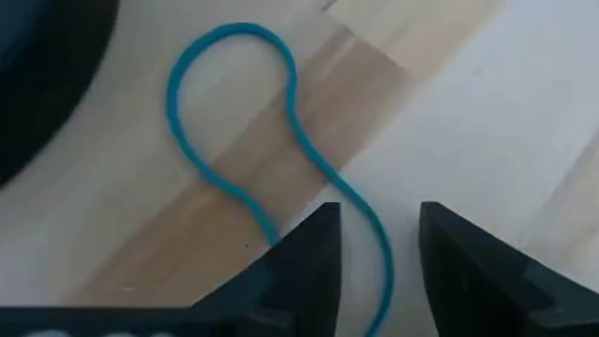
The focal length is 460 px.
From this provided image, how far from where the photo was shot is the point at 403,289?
0.344ft

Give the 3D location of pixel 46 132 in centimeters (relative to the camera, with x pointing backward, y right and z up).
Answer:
(-12.7, -6.7, 1.0)

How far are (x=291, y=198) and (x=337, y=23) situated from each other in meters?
0.055

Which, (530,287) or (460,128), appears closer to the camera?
(530,287)

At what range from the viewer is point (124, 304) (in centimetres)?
11.2

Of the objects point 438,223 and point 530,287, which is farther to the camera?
point 438,223

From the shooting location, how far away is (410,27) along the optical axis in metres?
0.129

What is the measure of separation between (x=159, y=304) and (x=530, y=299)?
83 millimetres

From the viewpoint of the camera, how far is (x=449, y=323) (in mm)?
84

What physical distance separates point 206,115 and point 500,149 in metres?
0.079

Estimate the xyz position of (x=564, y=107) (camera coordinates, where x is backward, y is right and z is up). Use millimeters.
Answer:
(-115, 71, 16)

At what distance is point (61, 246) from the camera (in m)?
0.119

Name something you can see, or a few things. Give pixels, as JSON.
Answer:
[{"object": "teal band", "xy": [226, 98]}]

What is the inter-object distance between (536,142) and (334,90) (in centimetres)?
5.5

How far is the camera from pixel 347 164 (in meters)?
0.117

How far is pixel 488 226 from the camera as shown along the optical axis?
0.352 feet

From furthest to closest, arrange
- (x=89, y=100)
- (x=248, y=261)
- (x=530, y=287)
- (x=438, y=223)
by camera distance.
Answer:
(x=89, y=100)
(x=248, y=261)
(x=438, y=223)
(x=530, y=287)

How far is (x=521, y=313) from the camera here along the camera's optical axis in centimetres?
5.8
